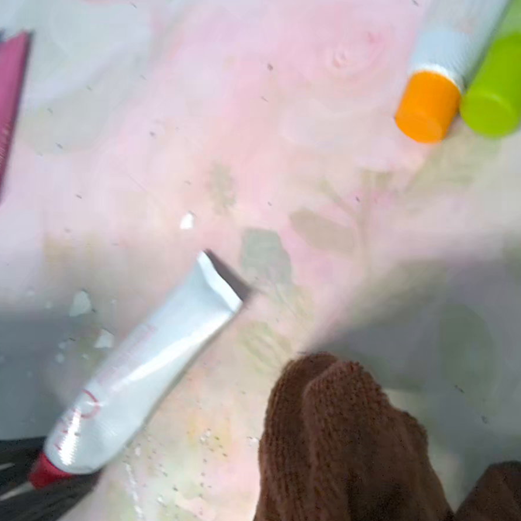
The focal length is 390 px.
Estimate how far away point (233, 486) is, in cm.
22.1
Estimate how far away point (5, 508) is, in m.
0.197
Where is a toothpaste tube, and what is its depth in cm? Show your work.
Pixel: (134, 380)
Edges: (107, 358), (159, 402)
Size in the image = √((159 - 107)² + (402 - 358)²) = 68 px
Physical size ≈ 3.9 cm
Depth = focal length · physical size / size in the image = 390 · 3.9 / 68 = 22.4 cm
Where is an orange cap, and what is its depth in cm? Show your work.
Pixel: (430, 100)
Edges: (403, 95), (452, 120)
Size in the image = √((452 - 403)² + (120 - 95)²) = 55 px
Physical size ≈ 2.7 cm
Depth = focal length · physical size / size in the image = 390 · 2.7 / 55 = 19.1 cm
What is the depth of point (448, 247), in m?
0.202
